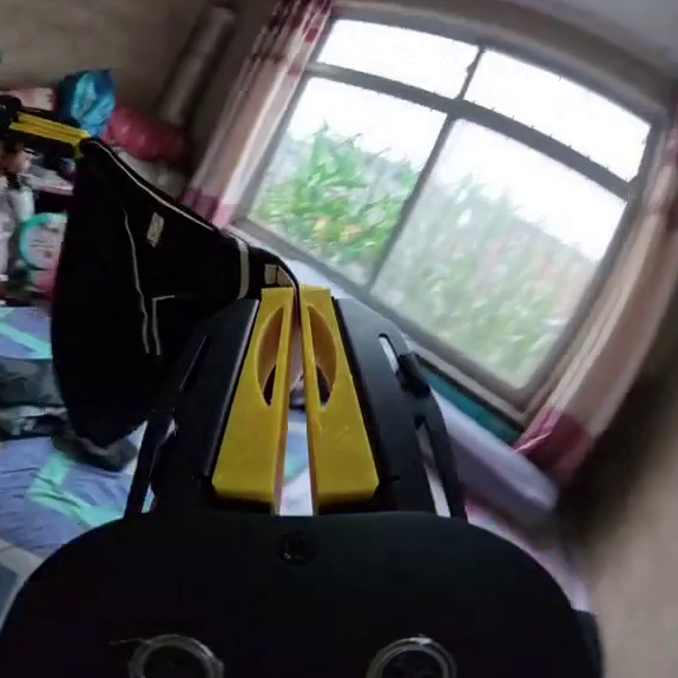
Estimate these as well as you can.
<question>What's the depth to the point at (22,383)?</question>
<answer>About 0.56 m.</answer>
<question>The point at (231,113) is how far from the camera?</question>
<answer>About 1.93 m.</answer>
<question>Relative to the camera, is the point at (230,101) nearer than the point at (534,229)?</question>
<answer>No.</answer>
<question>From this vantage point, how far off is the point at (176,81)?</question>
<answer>About 2.02 m.</answer>
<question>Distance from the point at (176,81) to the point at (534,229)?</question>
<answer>About 2.92 m.</answer>
